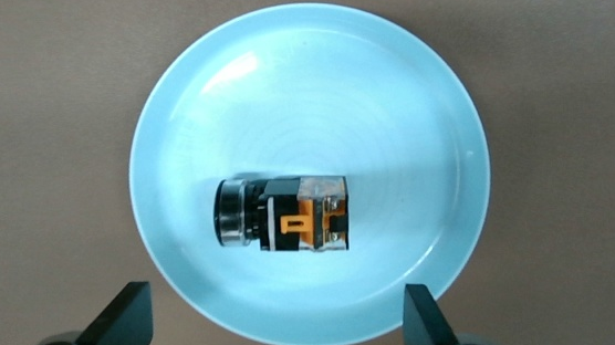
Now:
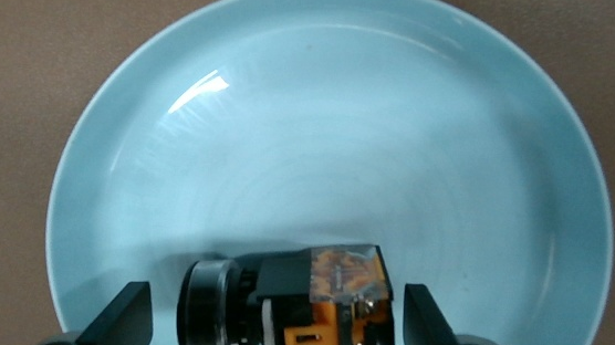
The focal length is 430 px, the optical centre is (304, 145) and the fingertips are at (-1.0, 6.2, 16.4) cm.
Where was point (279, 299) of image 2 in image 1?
[278, 197]
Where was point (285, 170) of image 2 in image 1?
[286, 124]
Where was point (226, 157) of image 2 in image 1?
[247, 113]
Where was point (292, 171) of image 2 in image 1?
[291, 125]
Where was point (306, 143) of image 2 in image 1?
[301, 106]
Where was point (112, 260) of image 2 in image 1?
[169, 179]
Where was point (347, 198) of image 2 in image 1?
[325, 143]
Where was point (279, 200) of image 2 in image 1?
[280, 143]
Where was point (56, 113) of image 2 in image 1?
[136, 79]
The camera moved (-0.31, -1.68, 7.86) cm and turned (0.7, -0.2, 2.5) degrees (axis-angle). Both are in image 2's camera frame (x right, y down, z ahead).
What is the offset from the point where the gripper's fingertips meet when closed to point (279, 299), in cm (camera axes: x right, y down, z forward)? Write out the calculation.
Same point in image 1: (278, 197)
Lens distortion: small
Corrected for the turn = (278, 197) rotated by (-0.7, 0.2, -2.5) degrees = (282, 203)
Disparity in y = 203 − 299 = -96 px
Pixels from centre = 203 − 145 = 58 px
Depth = (focal length × move down − pixels from centre × move ahead) / disparity = (430 × (-1.68) − 58 × 7.86) / (-96) = (-722.4 − 455.88) / (-96) = -1178.28 / (-96) = 12.3 cm
Right of the camera = (x − centre x) × depth / focal length = (279 − 304) × 12.3 / 430 = -0.7 cm
Down from the camera = (y − centre y) × depth / focal length = (299 − 145) × 12.3 / 430 = 4.4 cm
From the fingertips = (right, down, depth) − fingertips = (-0.7, 4.4, 12.3) − (-1.0, 6.2, 16.4) = (0.3, -1.8, -4.1) cm
If I closed now, would that point be between the fingertips? no
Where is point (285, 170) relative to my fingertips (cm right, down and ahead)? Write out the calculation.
Same point in image 1: (286, 124)
Lens distortion: small
Corrected for the turn = (286, 124) rotated by (-0.7, 0.2, -2.5) degrees = (287, 130)
Disparity in y = 130 − 170 = -40 px
Pixels from centre = 130 − 145 = -15 px
Depth = (focal length × move down − pixels from centre × move ahead) / disparity = (430 × (-1.68) − (-15) × 7.86) / (-40) = (-722.4 − (-117.9)) / (-40) = -604.5 / (-40) = 15.1 cm
Right of the camera = (x − centre x) × depth / focal length = (285 − 304) × 15.1 / 430 = -0.7 cm
Down from the camera = (y − centre y) × depth / focal length = (170 − 145) × 15.1 / 430 = 0.9 cm
From the fingertips = (right, down, depth) − fingertips = (-0.7, 0.9, 15.1) − (-1.0, 6.2, 16.4) = (0.3, -5.3, -1.3) cm
If I closed now, would that point be between the fingertips? no
